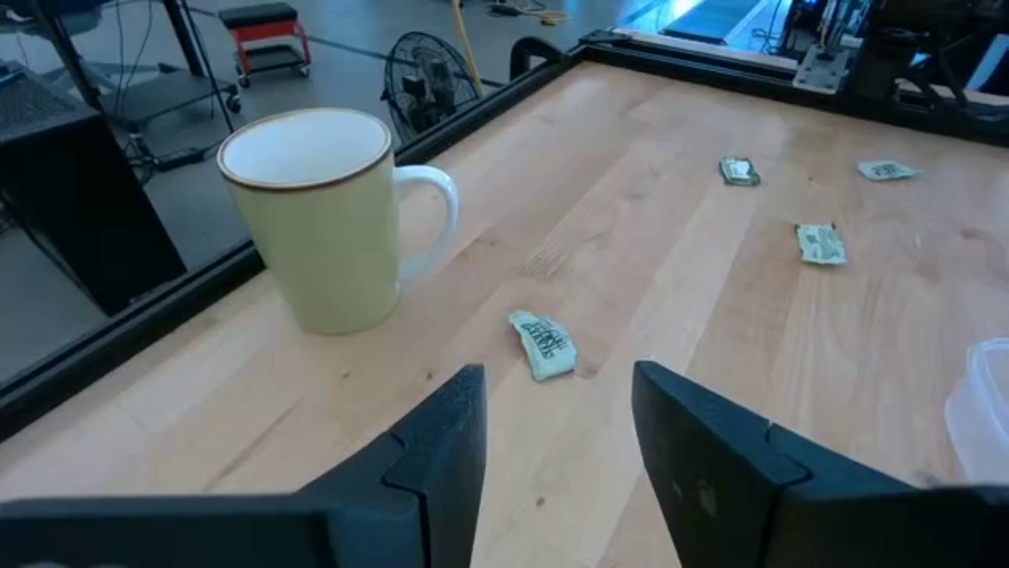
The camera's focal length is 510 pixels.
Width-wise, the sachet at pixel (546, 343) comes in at 3.0 centimetres.
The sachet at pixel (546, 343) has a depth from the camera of 32.3 centimetres.
